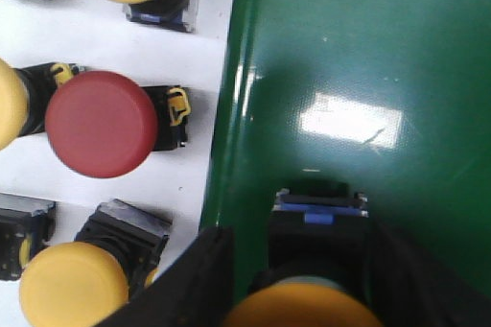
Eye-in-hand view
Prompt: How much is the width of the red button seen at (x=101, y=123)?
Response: The width of the red button seen at (x=101, y=123) is 3.7 cm.

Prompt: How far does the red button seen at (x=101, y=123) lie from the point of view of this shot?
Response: Seen from the camera, the red button seen at (x=101, y=123) lies at a depth of 16.4 cm.

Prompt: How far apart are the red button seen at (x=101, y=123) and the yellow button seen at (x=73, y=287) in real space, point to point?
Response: The vector from the red button seen at (x=101, y=123) to the yellow button seen at (x=73, y=287) has a length of 6.1 cm.

